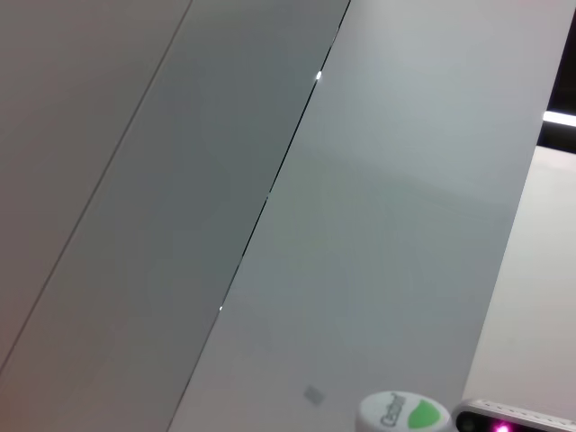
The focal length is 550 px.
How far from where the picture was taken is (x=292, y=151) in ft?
3.276

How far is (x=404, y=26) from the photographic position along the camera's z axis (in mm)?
1033

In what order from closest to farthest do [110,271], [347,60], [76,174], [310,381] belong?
[76,174] → [110,271] → [310,381] → [347,60]

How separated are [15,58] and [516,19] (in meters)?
0.863

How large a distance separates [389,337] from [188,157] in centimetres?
41.4

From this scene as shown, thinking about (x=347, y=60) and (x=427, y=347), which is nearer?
(x=427, y=347)

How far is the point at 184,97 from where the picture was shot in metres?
0.665

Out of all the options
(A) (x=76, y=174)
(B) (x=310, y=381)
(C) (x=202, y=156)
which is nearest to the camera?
(A) (x=76, y=174)

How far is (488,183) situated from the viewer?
2.948 ft

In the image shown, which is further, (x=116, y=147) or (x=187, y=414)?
(x=187, y=414)

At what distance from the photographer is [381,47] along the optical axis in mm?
1030

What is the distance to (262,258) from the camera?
941mm

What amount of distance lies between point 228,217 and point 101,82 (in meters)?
0.359

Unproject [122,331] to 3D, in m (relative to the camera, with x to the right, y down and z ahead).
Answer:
(-0.195, 0.139, 0.676)

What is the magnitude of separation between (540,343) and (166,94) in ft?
6.636

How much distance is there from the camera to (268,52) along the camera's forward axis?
835 millimetres

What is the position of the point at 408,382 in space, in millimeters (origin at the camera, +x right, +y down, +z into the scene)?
(188, 245, 822)

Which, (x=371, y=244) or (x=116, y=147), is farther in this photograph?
(x=371, y=244)

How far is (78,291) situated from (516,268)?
2058 millimetres

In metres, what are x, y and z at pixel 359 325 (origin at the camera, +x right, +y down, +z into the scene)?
(0.122, 0.169, 0.866)

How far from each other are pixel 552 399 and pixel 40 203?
2.164 m

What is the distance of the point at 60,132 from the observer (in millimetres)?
502

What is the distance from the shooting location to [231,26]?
28.38 inches
